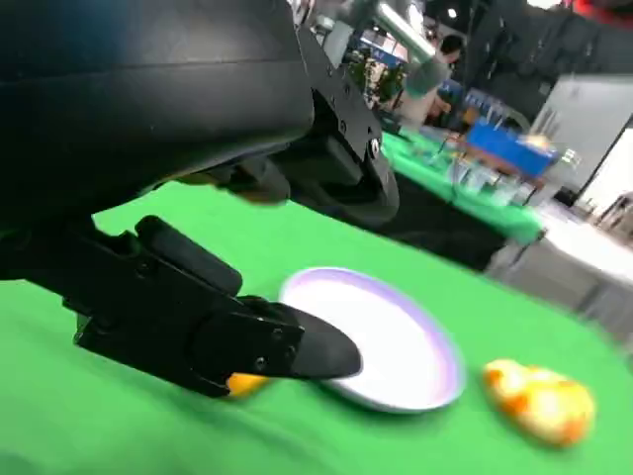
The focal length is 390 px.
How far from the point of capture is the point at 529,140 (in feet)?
3.553

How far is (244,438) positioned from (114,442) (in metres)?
0.079

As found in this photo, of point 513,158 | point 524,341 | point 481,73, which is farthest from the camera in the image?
point 481,73

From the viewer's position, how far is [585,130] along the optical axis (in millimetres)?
1281

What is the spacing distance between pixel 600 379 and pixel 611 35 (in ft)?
5.809

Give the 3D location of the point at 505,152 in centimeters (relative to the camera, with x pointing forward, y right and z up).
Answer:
(106.6, 50.6, 23.8)

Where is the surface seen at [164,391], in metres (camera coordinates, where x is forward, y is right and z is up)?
(0.262, -0.106, -0.104)

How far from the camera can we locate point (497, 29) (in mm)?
2074

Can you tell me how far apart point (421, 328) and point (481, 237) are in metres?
0.706

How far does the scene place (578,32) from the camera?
1780mm

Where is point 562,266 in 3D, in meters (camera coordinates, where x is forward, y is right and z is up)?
(1.346, 0.837, -0.097)

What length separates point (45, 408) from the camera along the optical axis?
22.1cm

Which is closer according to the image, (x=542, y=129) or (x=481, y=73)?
(x=542, y=129)

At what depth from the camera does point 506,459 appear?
0.344 meters

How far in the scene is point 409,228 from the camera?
107.5 centimetres

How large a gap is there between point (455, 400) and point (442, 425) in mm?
46

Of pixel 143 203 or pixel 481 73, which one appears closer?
pixel 143 203

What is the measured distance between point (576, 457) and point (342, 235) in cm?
40.6

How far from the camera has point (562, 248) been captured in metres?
1.050

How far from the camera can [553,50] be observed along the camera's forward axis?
187.9cm

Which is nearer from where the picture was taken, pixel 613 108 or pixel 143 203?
pixel 143 203

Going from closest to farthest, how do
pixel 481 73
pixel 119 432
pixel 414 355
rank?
pixel 119 432 → pixel 414 355 → pixel 481 73

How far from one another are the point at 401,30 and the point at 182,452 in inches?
61.35
